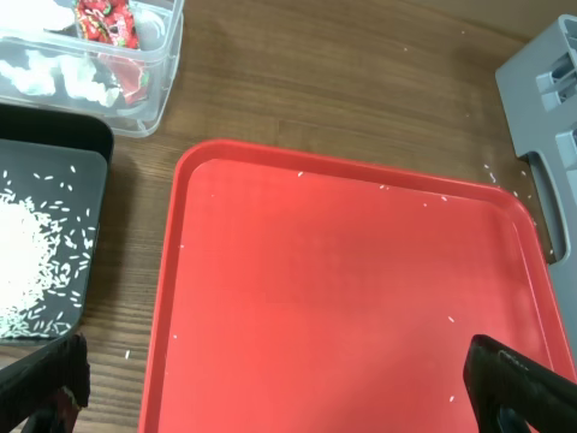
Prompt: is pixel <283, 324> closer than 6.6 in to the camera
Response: no

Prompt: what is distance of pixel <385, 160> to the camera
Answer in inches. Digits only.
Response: 17.8

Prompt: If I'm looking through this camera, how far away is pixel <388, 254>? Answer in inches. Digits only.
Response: 15.6

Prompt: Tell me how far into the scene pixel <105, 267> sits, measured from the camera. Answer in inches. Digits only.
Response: 12.5

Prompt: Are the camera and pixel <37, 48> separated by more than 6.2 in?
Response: yes

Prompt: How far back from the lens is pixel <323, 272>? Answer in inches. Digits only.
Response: 14.5

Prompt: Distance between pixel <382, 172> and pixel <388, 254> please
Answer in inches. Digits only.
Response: 3.5

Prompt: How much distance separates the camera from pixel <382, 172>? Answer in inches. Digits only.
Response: 16.7

